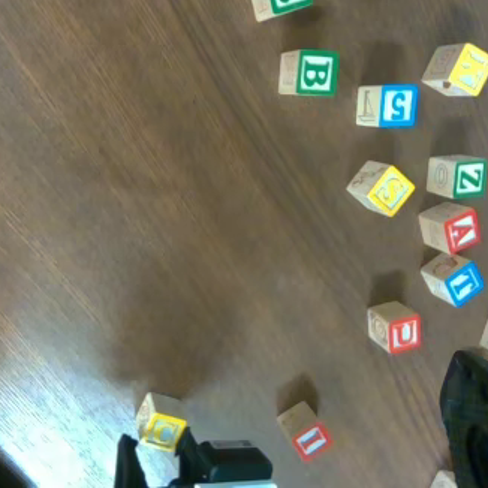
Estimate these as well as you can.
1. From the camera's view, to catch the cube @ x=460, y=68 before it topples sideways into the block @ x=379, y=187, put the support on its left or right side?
left
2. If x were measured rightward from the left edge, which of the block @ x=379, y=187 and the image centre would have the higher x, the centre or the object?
the object
